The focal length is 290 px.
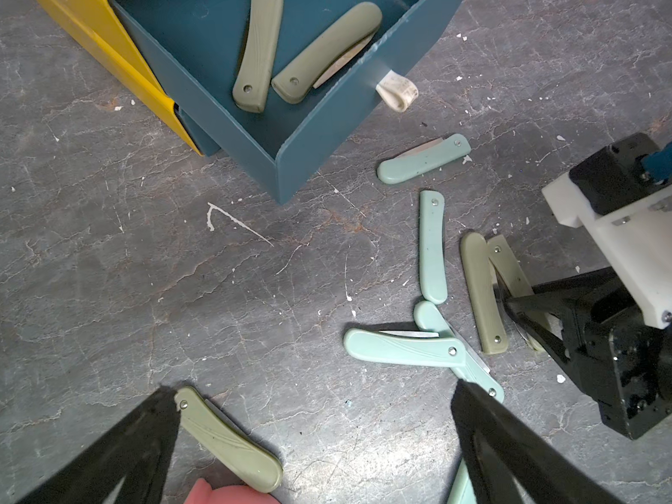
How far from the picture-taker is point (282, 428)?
0.747 feet

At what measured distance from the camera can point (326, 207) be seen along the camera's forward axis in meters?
0.27

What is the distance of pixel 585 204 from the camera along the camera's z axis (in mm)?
178

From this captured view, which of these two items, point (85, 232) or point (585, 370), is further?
point (85, 232)

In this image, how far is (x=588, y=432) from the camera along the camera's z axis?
261mm

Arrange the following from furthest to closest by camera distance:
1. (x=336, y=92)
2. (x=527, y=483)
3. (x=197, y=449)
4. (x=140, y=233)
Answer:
(x=140, y=233) → (x=197, y=449) → (x=336, y=92) → (x=527, y=483)

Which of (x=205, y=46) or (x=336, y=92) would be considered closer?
(x=336, y=92)

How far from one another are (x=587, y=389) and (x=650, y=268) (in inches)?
3.12

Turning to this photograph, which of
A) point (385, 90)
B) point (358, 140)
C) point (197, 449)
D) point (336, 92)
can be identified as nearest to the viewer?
point (336, 92)

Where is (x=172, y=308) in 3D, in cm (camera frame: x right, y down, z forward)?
(-13.6, 4.4, 23.2)

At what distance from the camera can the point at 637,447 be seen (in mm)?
265

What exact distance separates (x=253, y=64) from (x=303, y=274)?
0.501 ft

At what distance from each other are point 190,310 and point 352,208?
0.16 m

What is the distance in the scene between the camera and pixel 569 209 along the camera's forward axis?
186 mm

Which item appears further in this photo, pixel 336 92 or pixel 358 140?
pixel 358 140

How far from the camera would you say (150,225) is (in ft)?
0.79

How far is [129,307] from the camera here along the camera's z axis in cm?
22.7

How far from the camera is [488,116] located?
1.018 feet

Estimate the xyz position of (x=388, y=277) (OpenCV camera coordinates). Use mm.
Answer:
(45, 21, 262)

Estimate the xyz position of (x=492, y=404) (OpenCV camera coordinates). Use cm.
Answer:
(4.3, 4.0, 8.5)

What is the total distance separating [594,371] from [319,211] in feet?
0.69

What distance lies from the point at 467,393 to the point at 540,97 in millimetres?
356

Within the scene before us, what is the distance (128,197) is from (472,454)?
0.29 metres
